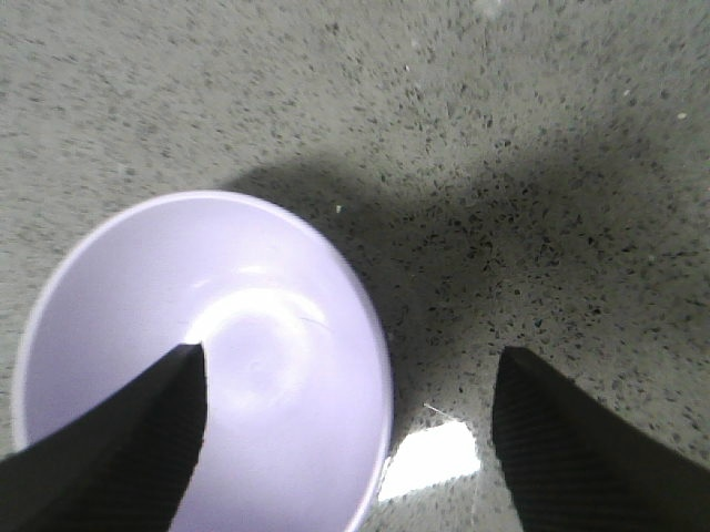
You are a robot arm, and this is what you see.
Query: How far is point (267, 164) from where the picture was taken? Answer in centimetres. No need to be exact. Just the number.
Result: 22
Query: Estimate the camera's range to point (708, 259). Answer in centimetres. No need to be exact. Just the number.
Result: 17
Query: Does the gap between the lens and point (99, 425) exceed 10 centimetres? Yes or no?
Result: No
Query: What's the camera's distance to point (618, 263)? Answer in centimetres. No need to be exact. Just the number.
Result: 20
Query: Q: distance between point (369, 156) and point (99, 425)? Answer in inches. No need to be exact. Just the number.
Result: 6
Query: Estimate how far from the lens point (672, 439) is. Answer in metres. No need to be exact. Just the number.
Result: 0.17
